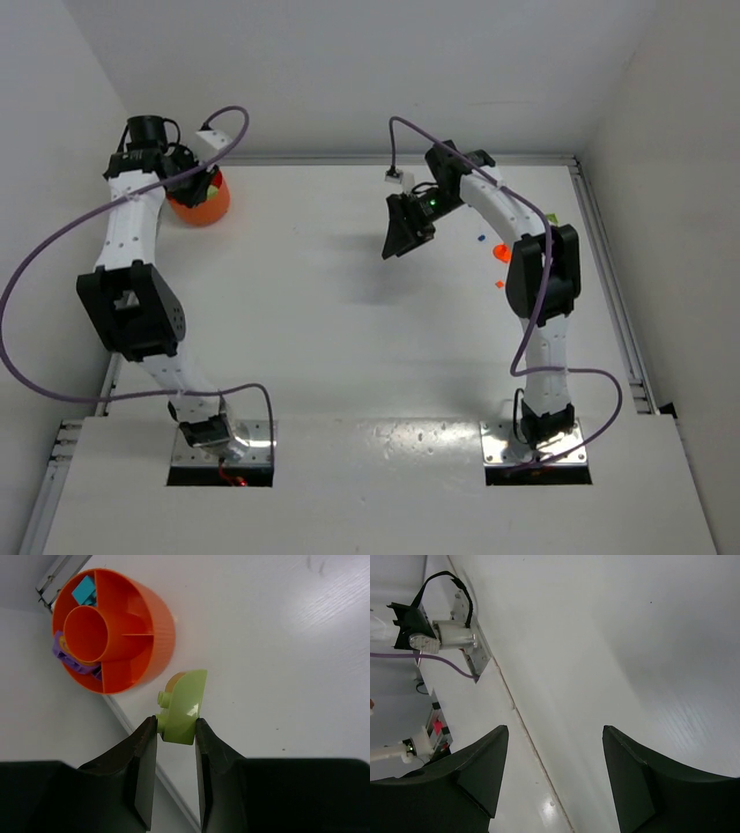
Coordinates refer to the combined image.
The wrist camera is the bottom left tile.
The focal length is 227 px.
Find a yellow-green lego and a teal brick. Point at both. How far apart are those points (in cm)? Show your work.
Yellow-green lego: pixel (184, 705), depth ≈ 13.7 cm
Teal brick: pixel (85, 591), depth ≈ 27.0 cm
Difference across the image ≈ 17.8 cm
Depth difference = 27.0 - 13.7 = 13.3 cm
Distance = sqrt(difference across the image^2 + depth difference^2) = sqrt(17.8^2 + 13.3^2) = 22.2 cm
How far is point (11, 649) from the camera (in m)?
0.393
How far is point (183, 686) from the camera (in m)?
0.137
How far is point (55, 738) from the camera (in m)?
0.371
